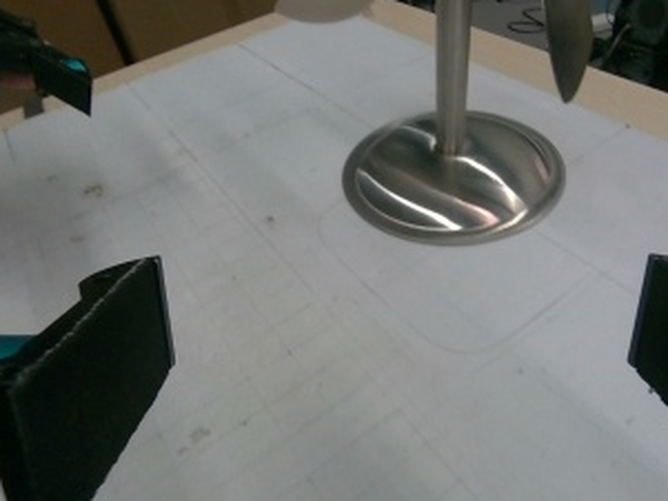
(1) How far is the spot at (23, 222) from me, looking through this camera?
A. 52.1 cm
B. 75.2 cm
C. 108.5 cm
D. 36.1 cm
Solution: D
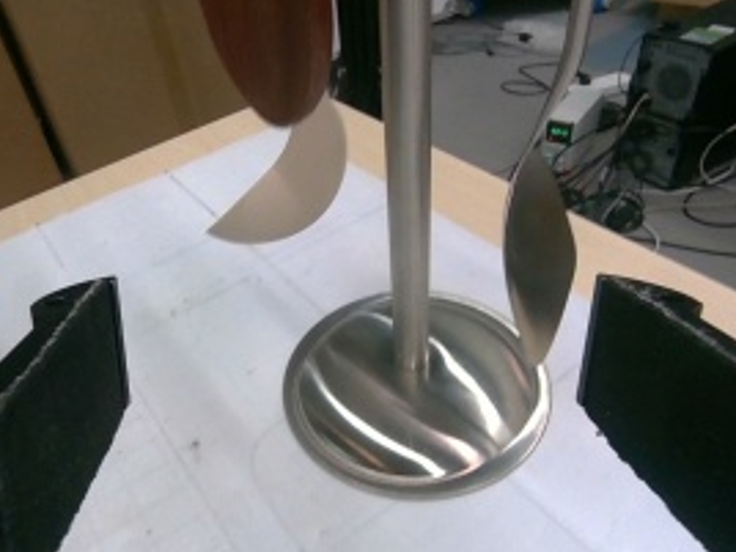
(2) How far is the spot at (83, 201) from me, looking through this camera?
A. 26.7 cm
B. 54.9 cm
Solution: B
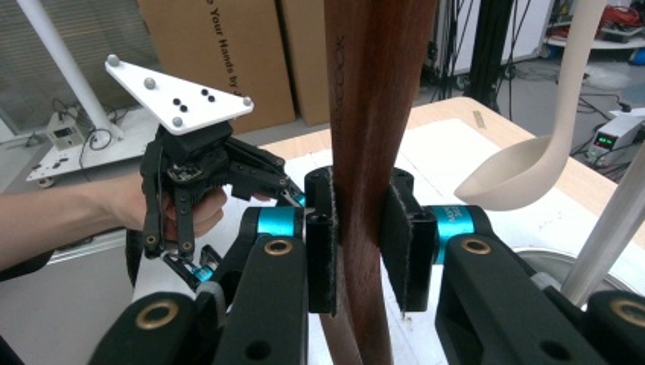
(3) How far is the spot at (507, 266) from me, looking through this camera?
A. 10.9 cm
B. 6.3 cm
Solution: B
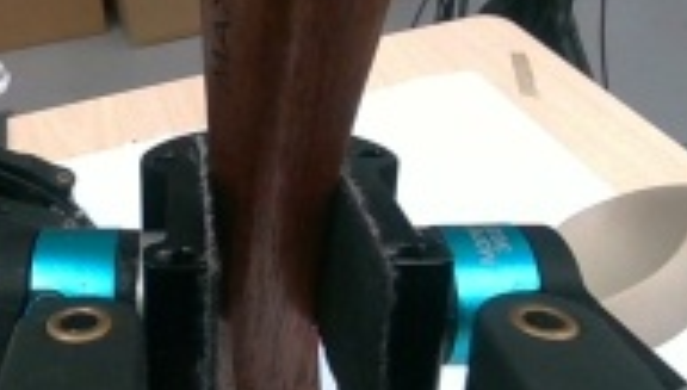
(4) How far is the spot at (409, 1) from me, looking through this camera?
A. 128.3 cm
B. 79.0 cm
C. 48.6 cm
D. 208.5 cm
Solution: D
